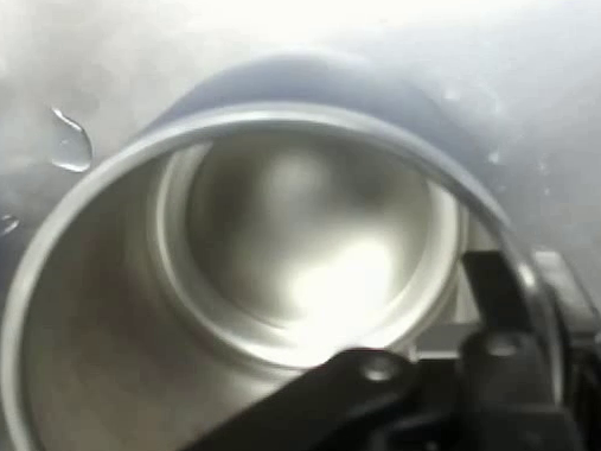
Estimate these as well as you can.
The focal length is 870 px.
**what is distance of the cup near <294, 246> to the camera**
238 millimetres

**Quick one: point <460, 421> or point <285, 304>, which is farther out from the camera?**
point <285, 304>

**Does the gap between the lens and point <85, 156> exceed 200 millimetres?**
yes

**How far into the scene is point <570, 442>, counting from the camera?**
97 millimetres

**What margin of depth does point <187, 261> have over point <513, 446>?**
134 millimetres

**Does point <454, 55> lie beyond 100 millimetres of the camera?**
yes

